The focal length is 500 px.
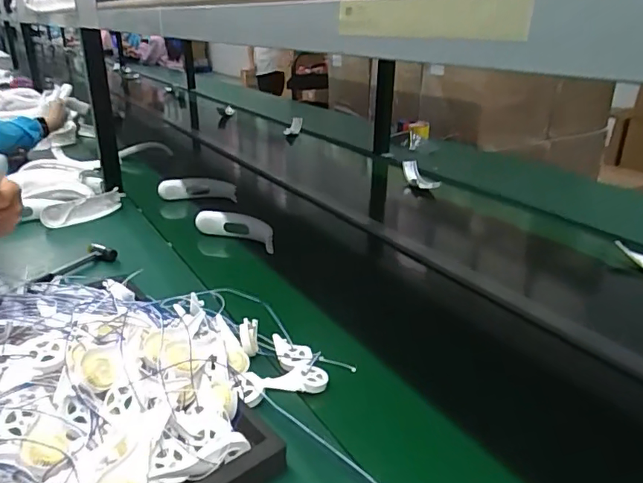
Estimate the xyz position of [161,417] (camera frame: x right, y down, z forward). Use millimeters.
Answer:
(-159, 175, 498)

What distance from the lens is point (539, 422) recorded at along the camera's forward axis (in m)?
1.429

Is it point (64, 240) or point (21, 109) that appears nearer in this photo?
point (64, 240)

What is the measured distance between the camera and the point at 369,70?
8.341 feet

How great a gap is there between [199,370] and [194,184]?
82.0cm

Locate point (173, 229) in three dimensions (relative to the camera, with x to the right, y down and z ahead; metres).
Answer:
(-0.377, -0.029, 1.280)

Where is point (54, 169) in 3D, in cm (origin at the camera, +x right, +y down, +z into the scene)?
(-68.7, -18.5, 129.1)

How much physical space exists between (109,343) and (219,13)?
395mm

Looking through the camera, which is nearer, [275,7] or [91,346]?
[275,7]

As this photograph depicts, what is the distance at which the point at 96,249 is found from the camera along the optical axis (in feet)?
3.095

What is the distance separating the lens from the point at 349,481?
0.497 metres

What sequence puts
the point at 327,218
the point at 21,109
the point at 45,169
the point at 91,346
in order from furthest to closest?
the point at 21,109 > the point at 327,218 > the point at 45,169 > the point at 91,346

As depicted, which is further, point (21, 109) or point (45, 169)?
point (21, 109)

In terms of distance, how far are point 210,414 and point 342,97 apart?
2.544 metres

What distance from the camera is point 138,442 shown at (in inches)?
18.14

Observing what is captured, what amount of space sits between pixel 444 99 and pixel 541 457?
1372 millimetres

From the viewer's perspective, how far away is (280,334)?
0.738 meters

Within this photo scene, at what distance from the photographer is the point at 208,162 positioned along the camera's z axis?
1.866 m

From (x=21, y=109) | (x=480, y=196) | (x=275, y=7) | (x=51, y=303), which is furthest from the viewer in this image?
(x=21, y=109)

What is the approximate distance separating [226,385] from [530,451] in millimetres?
1179

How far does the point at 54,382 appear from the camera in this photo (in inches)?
19.91

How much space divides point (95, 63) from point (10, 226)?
2.391 ft

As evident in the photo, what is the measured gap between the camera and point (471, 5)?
27.9cm
